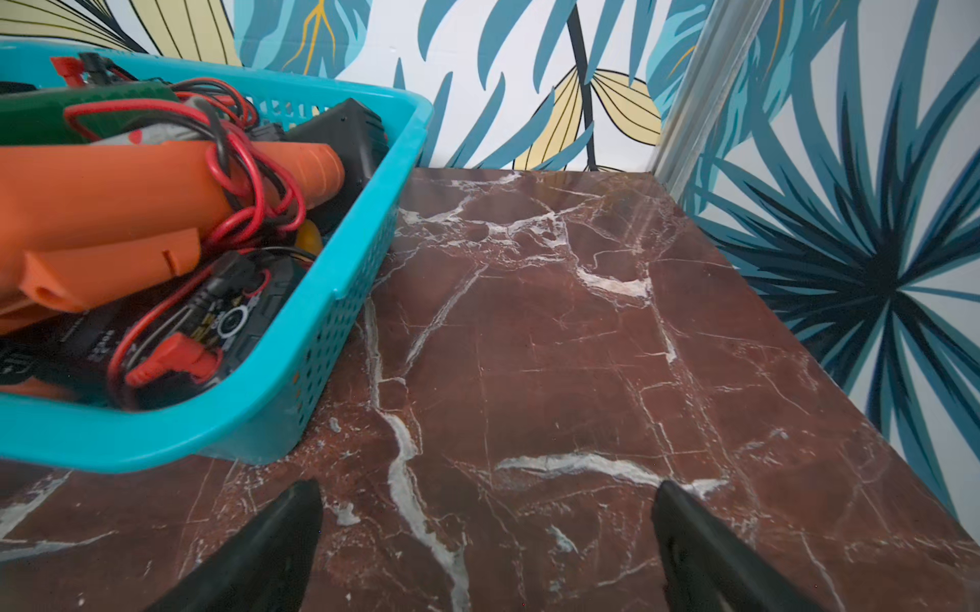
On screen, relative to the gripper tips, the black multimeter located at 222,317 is higher.
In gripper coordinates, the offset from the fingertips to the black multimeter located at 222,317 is 10.4 cm to the left, 2.1 cm up and 5.6 cm forward.
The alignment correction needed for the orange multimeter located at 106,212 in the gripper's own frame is 11.4 cm to the left and 6.4 cm up.
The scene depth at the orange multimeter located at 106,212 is 10.3 cm.
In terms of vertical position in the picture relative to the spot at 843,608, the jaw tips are further up.
